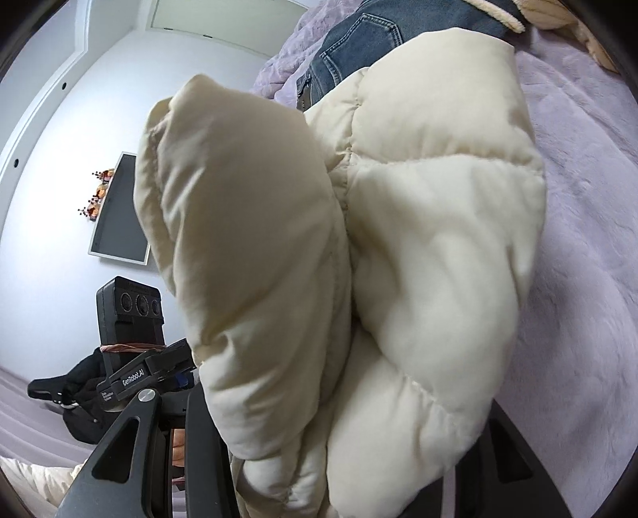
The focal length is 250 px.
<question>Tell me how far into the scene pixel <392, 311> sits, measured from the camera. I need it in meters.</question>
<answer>0.060</answer>
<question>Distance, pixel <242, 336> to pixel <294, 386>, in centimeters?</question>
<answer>1.8</answer>
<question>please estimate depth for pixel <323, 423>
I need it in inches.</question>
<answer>2.5</answer>
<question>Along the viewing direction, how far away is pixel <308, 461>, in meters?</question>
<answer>0.054</answer>
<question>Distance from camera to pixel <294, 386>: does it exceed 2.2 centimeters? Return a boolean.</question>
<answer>true</answer>
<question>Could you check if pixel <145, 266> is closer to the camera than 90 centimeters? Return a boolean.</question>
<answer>false</answer>
